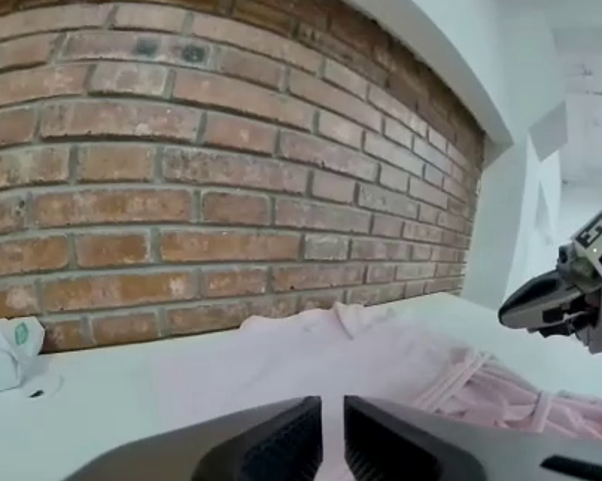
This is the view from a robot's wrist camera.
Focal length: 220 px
**What's the distance between the red brick wall seen at (x=181, y=167) and point (x=464, y=112)? I need it in inches.**
36.3

**Is the red brick wall seen at (x=181, y=167) or point (x=465, y=237) the nearer one?**
red brick wall seen at (x=181, y=167)

**Need the farther of point (x=464, y=112) and point (x=139, y=396) from the camera.**
point (x=464, y=112)

**From point (x=249, y=262), how far is point (x=336, y=414)? I need it in inches.**
10.7

**Give an estimate of the distance between point (x=465, y=237) and point (x=516, y=195). I need it in inches.**
10.9

**What's the distance between point (x=465, y=316) and point (x=139, y=396)? I need it in inches.**
27.0

**Is point (x=516, y=195) out past 50 in from the camera? (Y/N)**
N.

